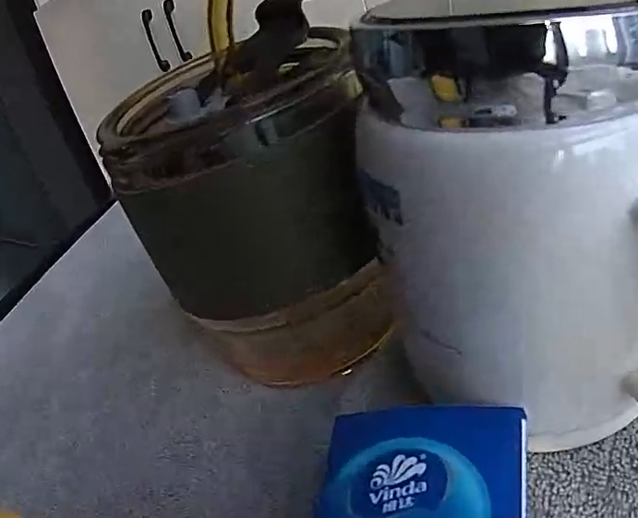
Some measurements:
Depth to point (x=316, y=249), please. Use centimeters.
16.7 centimeters
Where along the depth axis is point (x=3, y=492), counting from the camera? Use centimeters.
22.0 centimeters
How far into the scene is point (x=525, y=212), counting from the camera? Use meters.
0.107 meters
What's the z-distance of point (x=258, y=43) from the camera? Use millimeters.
186 millimeters
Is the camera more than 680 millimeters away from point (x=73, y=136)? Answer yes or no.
yes
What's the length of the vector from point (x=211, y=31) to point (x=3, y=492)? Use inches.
8.3 inches
